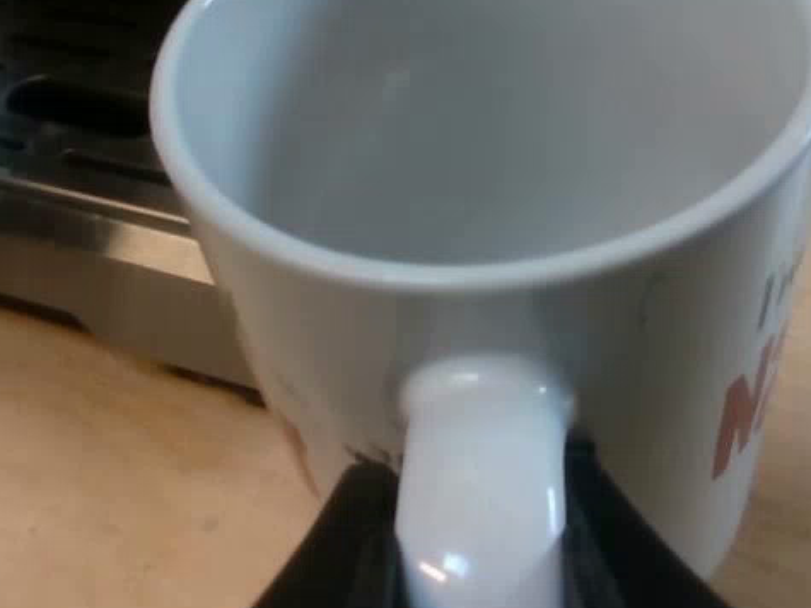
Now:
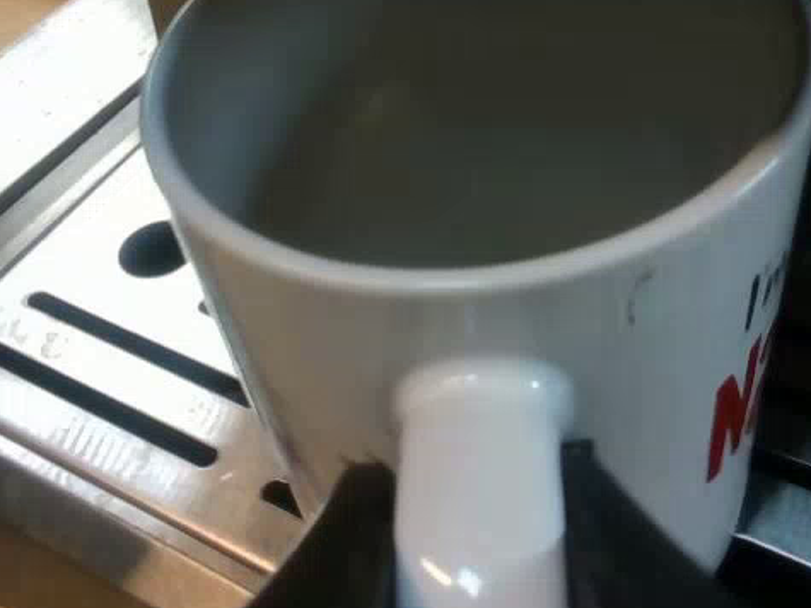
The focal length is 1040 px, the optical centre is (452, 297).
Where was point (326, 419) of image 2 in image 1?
moved
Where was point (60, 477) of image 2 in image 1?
out of view
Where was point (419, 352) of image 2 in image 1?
moved
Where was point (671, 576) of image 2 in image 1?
on the gripper
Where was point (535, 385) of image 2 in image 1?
moved
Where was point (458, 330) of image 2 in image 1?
moved
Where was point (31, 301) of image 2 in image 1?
out of view
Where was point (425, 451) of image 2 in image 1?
moved
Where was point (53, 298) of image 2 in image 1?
out of view
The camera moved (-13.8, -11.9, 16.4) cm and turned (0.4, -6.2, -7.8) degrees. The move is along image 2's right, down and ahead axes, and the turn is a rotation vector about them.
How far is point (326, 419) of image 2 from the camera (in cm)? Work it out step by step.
Same point in image 1: it moved, so can't triangulate
Estimated depth ≈ 13.1 cm
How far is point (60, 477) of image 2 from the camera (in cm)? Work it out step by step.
Same point in image 1: out of view, so can't triangulate
Estimated depth ≈ 21.1 cm
